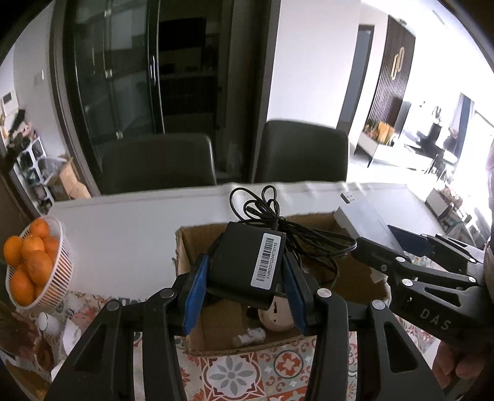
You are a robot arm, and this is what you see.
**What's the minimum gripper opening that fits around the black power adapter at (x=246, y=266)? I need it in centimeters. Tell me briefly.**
Around 4.1 cm, I'd say.

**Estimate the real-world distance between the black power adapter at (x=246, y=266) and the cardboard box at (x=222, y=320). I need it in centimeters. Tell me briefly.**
It comes to 21.5 cm.

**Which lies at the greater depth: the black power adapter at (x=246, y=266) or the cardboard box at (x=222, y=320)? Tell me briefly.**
My answer is the cardboard box.

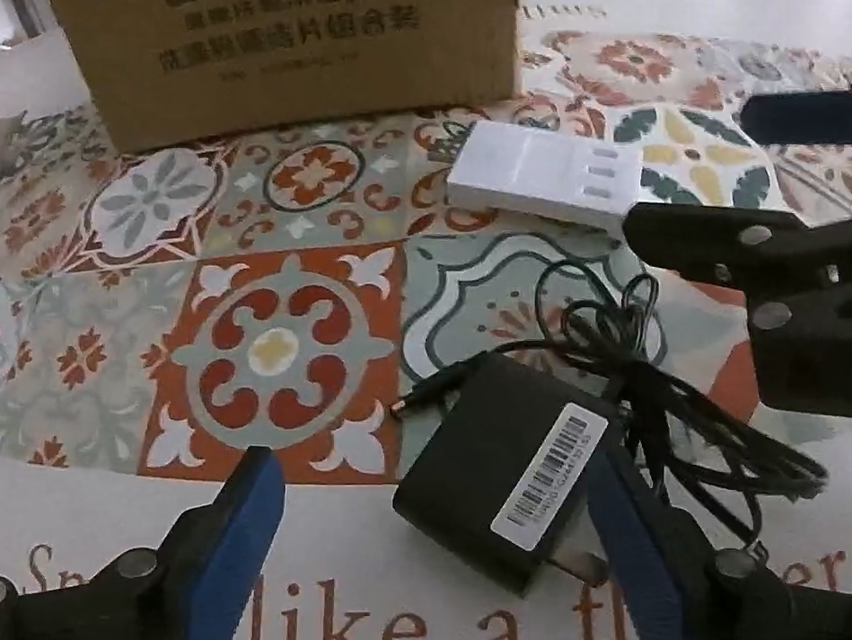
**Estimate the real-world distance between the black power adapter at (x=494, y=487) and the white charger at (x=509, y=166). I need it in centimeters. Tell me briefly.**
It comes to 13.3 cm.

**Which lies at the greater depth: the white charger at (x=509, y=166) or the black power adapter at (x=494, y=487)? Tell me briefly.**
My answer is the white charger.

